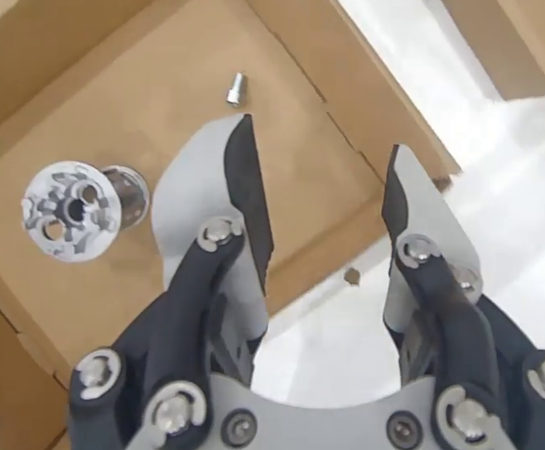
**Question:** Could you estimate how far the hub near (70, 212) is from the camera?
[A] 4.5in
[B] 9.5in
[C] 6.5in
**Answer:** B

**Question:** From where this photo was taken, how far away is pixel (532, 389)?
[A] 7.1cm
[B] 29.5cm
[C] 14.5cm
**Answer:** A

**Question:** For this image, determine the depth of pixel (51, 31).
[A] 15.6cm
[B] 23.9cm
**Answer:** B

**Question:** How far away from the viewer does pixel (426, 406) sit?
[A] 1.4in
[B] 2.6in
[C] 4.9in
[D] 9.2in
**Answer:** B

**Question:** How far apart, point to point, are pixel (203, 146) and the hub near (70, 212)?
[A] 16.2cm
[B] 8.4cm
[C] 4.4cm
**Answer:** A

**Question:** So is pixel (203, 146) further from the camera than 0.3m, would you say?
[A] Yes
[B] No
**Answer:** B

